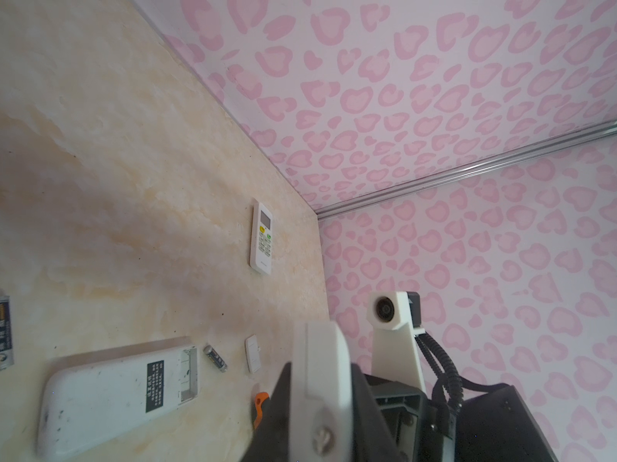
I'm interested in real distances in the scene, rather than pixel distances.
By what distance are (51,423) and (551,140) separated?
113.4 cm

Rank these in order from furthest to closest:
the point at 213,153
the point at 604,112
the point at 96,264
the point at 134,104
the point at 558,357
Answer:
the point at 604,112, the point at 558,357, the point at 213,153, the point at 134,104, the point at 96,264

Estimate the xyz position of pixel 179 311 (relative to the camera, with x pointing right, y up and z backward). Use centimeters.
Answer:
(-15.0, -8.8, -30.9)

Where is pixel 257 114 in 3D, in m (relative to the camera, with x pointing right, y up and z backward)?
(-0.110, 0.238, -0.573)

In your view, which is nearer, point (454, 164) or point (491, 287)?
point (491, 287)

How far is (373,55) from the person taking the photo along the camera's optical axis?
0.485 m

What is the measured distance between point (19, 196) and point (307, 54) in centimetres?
44.0

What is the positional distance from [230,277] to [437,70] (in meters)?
0.557

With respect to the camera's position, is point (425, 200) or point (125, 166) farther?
point (425, 200)

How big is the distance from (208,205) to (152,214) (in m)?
0.099

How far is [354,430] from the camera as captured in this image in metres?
0.067

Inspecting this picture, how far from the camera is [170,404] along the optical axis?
255 millimetres

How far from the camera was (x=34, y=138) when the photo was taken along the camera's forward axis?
22.0 centimetres

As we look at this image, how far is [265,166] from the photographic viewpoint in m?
0.621

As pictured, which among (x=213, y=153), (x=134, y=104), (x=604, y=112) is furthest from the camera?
(x=604, y=112)

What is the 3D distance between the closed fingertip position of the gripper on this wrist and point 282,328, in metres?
0.449

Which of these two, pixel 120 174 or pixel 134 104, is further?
pixel 134 104

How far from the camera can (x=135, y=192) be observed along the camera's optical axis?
29.2 cm

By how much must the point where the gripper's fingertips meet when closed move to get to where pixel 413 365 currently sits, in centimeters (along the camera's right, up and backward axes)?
(8.6, -5.6, -12.2)

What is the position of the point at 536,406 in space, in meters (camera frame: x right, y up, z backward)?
(0.571, -0.412, -0.621)

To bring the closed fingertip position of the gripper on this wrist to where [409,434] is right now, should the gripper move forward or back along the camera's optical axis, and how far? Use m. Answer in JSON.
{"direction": "forward", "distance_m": 0.079}

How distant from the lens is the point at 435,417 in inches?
7.34

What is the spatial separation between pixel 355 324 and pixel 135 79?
77.9cm

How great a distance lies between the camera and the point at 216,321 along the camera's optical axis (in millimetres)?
361

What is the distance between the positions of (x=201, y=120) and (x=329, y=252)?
62.5 centimetres

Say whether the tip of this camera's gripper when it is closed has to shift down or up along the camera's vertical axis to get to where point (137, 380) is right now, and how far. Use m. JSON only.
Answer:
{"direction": "down", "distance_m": 0.071}

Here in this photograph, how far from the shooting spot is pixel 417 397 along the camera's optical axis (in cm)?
18.3
